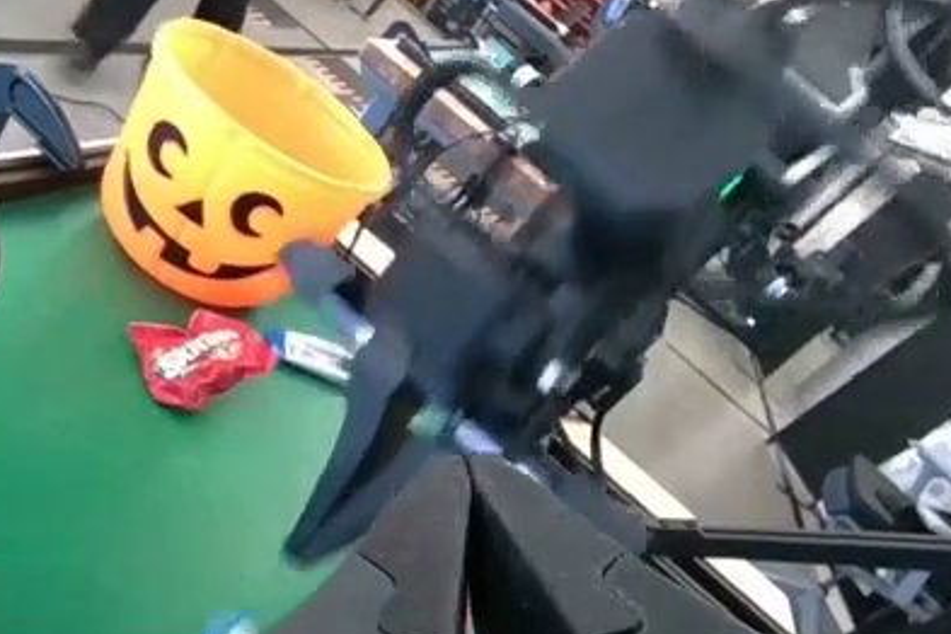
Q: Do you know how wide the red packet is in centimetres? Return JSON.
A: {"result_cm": 7.0}
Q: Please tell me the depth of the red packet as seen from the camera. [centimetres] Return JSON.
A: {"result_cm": 45.8}
